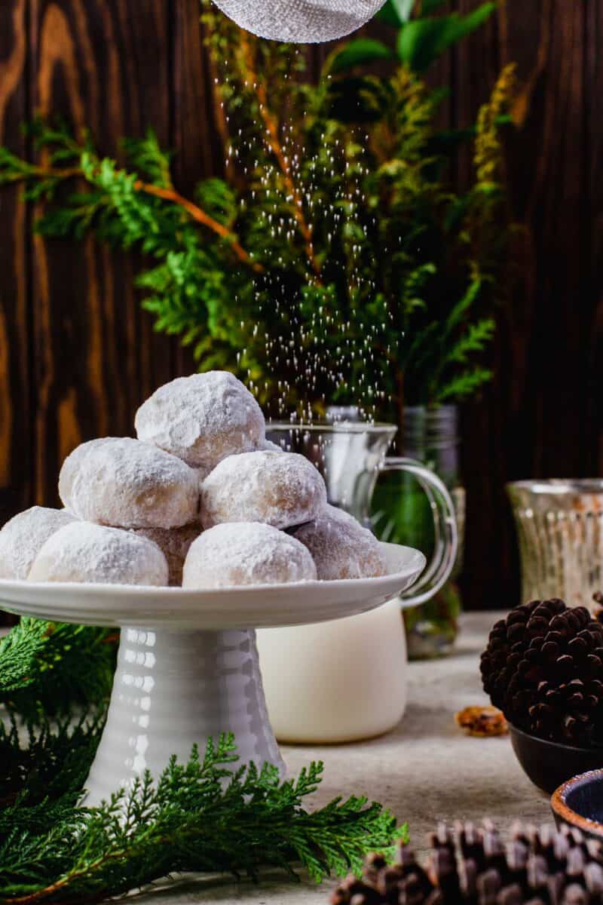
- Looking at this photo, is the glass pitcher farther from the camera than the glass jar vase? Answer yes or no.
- no
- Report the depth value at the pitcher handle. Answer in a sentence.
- I'd estimate 76.0 cm.
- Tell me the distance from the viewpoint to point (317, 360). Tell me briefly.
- Somewhere near 65.9 cm.
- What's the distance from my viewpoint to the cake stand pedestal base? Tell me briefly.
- Roughly 57.5 cm.
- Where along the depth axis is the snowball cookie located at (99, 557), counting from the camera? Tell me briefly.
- Depth: 53.4 cm.
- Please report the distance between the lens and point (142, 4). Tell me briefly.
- 95.8 cm, roughly.
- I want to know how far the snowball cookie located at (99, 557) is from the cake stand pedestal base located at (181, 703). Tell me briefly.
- Estimated: 7.2 cm.
